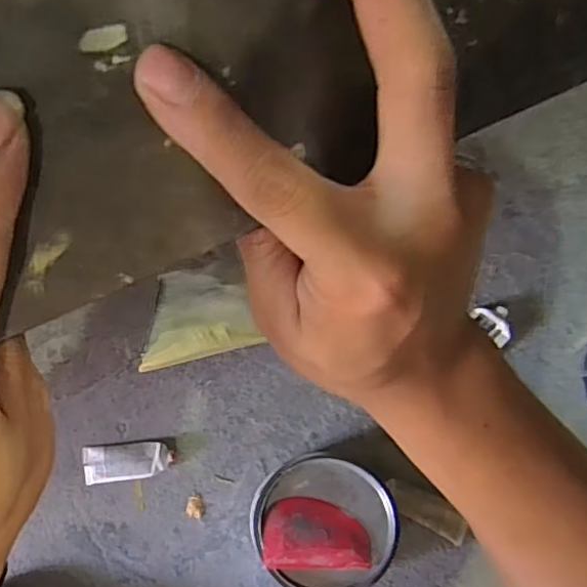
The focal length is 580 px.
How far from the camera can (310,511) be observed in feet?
1.891

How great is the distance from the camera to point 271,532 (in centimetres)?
56.1

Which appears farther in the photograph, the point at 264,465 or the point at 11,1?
the point at 264,465

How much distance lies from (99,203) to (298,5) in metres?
0.077

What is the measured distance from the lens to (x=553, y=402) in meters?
0.743

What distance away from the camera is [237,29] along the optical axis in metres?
0.174

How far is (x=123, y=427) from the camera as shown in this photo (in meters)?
0.677

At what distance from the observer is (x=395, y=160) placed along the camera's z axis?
0.184m

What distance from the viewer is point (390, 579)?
2.139ft

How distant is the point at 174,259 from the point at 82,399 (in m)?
0.561

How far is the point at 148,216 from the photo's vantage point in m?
0.184

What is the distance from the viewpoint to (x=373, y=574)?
565 mm

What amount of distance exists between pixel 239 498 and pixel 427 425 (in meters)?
0.469

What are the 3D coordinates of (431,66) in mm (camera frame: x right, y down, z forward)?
(34, -56, 170)

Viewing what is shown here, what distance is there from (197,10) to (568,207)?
30.14 inches

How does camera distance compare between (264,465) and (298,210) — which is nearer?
(298,210)

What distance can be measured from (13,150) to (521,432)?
22.3 cm

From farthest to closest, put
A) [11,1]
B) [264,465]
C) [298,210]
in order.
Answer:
1. [264,465]
2. [298,210]
3. [11,1]

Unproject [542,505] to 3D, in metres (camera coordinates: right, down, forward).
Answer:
(0.109, 0.096, 0.256)

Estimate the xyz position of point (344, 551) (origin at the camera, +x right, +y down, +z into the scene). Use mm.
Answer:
(52, 268, 568)

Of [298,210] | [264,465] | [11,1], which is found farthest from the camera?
[264,465]

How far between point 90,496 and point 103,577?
0.096m

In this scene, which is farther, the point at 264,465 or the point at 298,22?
the point at 264,465
